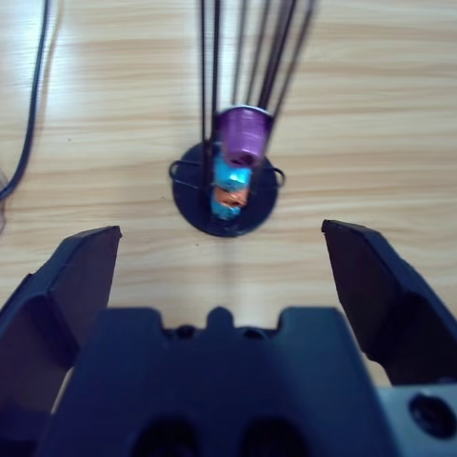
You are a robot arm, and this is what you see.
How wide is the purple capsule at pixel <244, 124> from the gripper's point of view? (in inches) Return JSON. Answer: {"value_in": 1.1}
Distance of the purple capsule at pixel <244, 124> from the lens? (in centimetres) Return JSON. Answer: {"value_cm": 15.6}
